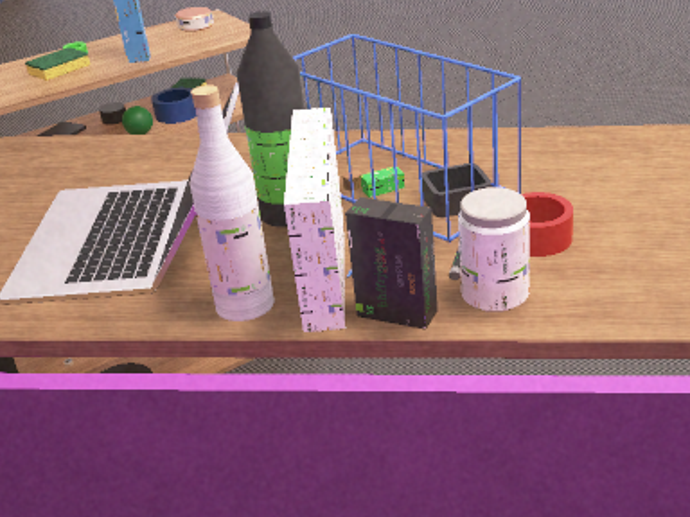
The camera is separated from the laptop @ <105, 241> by 1.40 metres.
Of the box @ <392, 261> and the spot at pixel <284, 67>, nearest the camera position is the box @ <392, 261>.
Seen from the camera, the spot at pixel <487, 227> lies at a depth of 1.11 metres.
